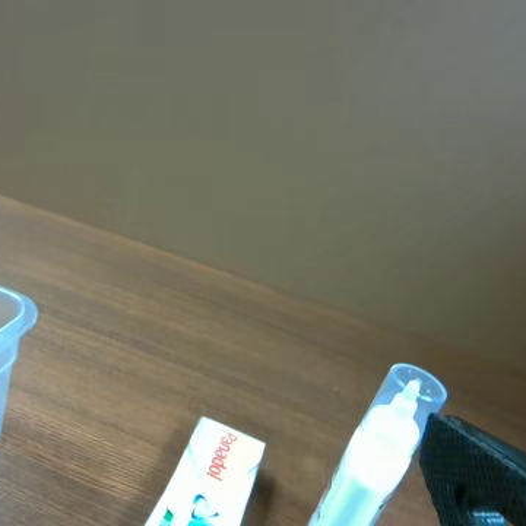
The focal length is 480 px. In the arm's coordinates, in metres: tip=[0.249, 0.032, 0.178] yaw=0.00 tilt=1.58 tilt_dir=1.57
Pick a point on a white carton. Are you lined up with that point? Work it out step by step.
White carton: pixel (206, 491)
Where the gripper would land if lowered straight down: below the picture
Offset right in the picture ~ 0.045 m
Offset up in the picture ~ 0.132 m
Picture right, in the arm's axes = (cos(yaw), sin(yaw)) = (cos(0.00), sin(0.00)) = (1.000, 0.000)
Picture up, in the arm's axes = (-sin(yaw), cos(yaw)) = (0.000, 1.000)
Move = offset right * picture right + offset up * picture up = 0.045 * (1.000, 0.000) + 0.132 * (0.000, 1.000) = (0.045, 0.132) m
Goal = tip + move = (0.249, 0.032) + (0.045, 0.132) = (0.294, 0.164) m
Length of the move = sqrt(0.045**2 + 0.132**2) = 0.139 m
Lined up (within 0.02 m)? 0.139 >= 0.02, so no
